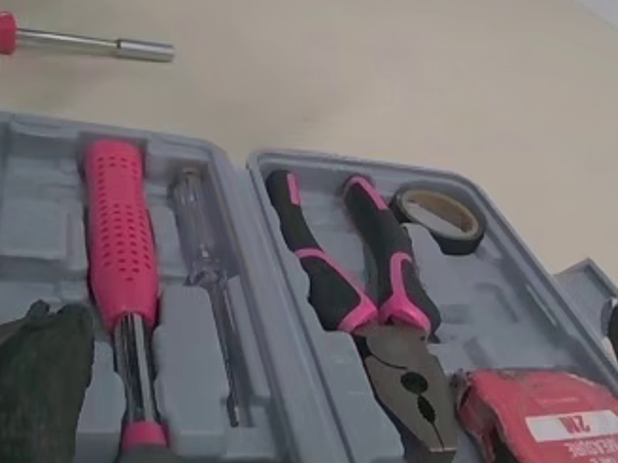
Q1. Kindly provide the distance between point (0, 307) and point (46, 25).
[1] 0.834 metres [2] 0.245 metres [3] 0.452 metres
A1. [2]

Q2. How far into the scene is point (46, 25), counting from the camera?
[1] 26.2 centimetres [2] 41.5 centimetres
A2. [2]

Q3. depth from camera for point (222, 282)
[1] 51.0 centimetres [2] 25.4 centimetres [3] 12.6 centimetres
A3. [2]

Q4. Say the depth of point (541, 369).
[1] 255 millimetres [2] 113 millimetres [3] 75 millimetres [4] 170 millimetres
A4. [1]

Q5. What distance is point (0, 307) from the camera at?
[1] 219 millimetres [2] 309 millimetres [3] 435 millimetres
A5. [1]

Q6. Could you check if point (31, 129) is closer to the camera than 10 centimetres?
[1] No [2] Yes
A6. [1]

